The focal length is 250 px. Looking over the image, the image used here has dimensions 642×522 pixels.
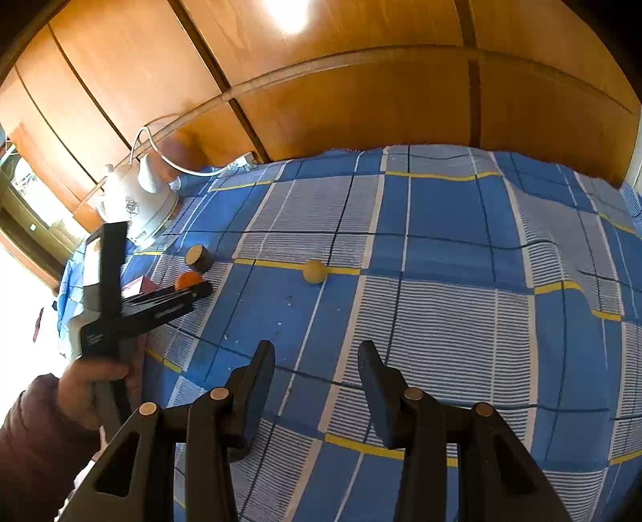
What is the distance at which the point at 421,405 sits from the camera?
2.82 inches

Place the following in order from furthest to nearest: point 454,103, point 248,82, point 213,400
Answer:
point 248,82
point 454,103
point 213,400

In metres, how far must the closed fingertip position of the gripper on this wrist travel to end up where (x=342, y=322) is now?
0.094

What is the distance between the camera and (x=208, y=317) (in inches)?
10.78

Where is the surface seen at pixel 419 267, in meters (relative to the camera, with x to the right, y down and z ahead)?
(0.099, -0.013, 0.221)

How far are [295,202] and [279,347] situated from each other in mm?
199

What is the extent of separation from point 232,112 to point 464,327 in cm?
47.7

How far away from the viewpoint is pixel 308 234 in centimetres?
28.8

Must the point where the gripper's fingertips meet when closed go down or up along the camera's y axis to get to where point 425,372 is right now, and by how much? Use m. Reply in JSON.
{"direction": "down", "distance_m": 0.037}

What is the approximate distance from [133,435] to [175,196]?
0.534 m

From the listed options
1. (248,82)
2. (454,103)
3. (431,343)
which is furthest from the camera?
(248,82)

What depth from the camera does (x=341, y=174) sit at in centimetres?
32.7

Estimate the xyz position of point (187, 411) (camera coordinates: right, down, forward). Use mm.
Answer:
(-43, 44, 67)

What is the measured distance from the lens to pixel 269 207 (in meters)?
0.341

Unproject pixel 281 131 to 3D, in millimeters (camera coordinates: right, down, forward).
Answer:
(-61, -264, 377)

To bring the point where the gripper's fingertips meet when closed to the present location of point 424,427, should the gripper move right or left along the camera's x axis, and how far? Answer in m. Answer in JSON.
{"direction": "right", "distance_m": 0.033}

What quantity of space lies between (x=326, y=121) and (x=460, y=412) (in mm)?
410

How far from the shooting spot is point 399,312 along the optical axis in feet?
0.678

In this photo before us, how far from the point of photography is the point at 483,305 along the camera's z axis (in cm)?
18.1

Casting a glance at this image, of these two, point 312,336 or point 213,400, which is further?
point 312,336

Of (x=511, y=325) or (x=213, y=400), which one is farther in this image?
(x=511, y=325)

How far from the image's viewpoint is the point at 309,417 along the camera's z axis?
183 mm

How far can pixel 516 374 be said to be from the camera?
0.461 ft

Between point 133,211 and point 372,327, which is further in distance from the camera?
point 133,211

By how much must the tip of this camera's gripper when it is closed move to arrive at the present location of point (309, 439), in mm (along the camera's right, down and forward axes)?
(-6, 93, 43)

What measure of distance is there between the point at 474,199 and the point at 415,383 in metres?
0.217

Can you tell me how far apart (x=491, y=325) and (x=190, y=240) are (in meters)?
0.420
